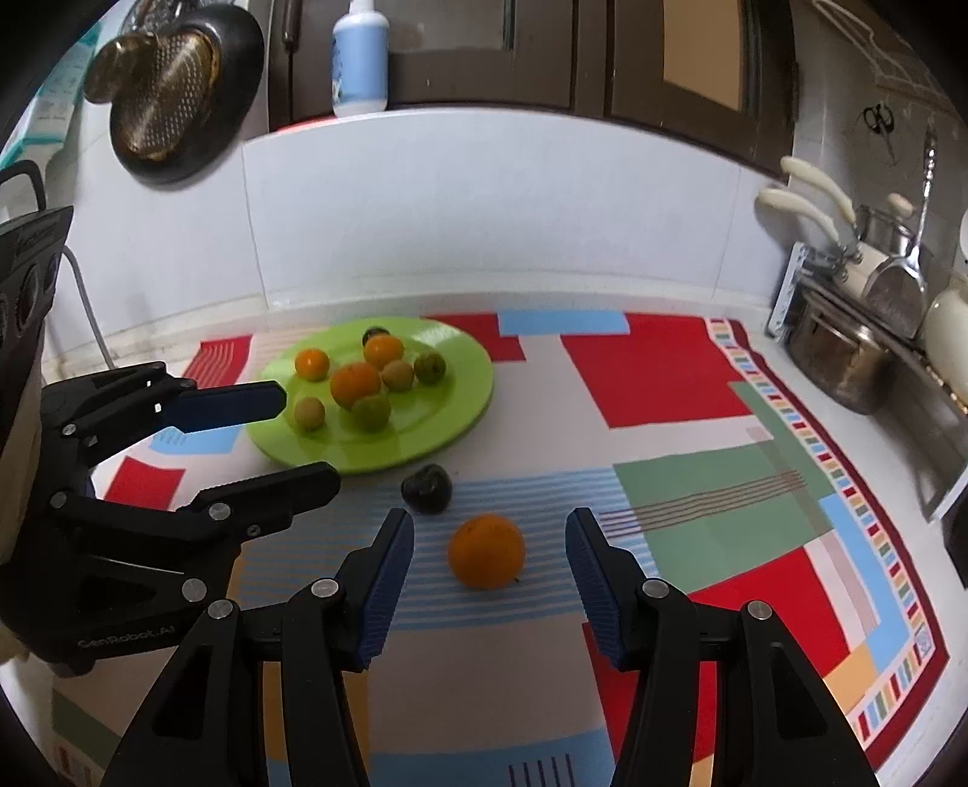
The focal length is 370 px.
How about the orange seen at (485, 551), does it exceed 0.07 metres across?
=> no
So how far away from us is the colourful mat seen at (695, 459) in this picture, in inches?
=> About 10.4 inches.
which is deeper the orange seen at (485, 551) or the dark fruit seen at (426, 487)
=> Probably the dark fruit.
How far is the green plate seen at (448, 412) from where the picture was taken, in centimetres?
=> About 27.9 centimetres.
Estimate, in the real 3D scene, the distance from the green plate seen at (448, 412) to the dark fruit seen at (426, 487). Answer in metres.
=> I get 0.081 metres.
